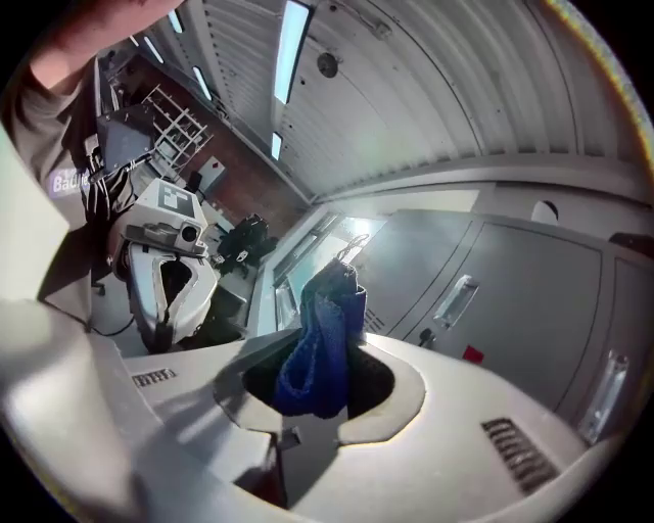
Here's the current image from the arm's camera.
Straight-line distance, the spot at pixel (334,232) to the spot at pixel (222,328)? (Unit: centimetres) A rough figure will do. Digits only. 259
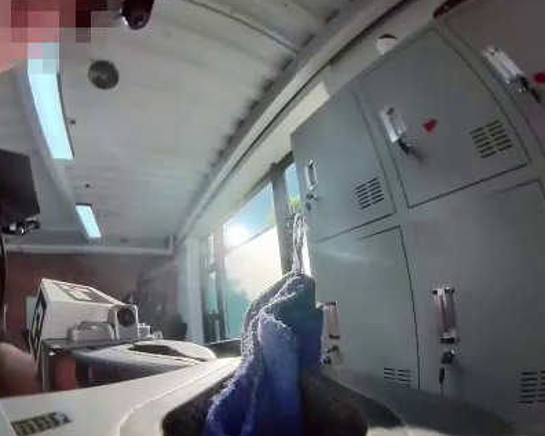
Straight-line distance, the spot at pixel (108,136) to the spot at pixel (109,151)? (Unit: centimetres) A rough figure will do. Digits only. 21
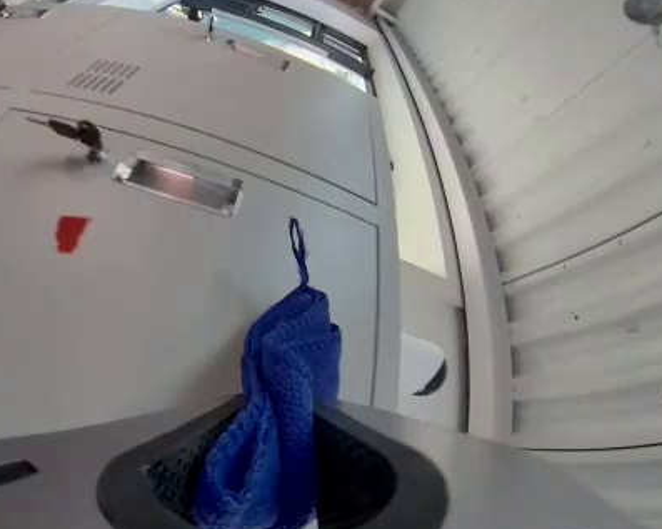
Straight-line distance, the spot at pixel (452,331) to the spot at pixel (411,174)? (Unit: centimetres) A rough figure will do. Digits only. 97
